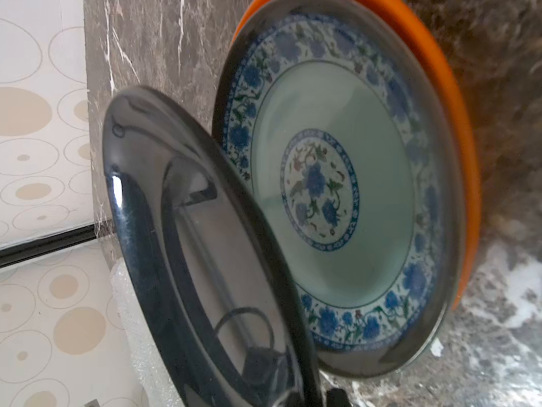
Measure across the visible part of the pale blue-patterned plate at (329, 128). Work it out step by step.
Real size: about 13.0 cm
Edges: (271, 1), (429, 336)
Size in pixels = sqrt((429 - 271)^2 + (336 - 1)^2) = 370 px
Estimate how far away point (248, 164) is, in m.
0.198
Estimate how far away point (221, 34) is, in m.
0.205
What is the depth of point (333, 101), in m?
0.139
